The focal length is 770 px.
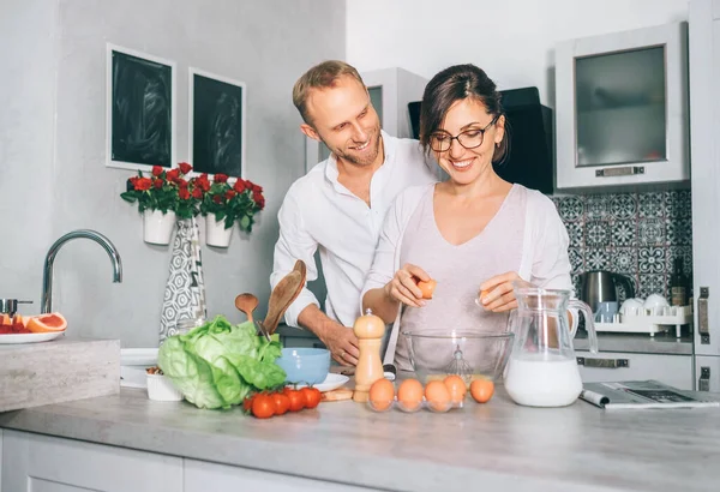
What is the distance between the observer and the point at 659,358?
103 inches

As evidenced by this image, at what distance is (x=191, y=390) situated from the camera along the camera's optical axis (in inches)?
51.7

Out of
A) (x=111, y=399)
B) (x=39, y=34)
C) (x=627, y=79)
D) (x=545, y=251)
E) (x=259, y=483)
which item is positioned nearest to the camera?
(x=259, y=483)

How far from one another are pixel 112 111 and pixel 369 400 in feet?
5.57

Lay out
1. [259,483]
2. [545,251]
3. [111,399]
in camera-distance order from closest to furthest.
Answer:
[259,483], [111,399], [545,251]

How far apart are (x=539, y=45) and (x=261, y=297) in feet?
5.37

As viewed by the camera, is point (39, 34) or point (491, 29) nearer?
point (39, 34)

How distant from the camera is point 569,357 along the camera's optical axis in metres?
1.28

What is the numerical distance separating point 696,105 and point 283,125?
1.69 meters

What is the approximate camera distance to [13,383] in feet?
4.43

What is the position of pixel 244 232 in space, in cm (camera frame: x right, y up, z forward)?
(-48, 6, 319)

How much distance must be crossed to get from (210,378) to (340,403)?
0.23m

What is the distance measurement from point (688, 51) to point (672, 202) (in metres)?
0.61

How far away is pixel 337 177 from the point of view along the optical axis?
2.38m

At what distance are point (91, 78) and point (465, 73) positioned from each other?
53.9 inches

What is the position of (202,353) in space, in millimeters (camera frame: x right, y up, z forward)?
(-258, -175, 1255)

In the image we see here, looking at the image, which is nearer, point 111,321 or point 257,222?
point 111,321

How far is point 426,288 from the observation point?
153 cm

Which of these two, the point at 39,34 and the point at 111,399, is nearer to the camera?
the point at 111,399

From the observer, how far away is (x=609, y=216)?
10.6 feet

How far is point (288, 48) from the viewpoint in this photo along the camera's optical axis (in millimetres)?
3486

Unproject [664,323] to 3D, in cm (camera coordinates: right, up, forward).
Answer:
(108, -28, 274)

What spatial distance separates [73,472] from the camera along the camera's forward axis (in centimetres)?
130
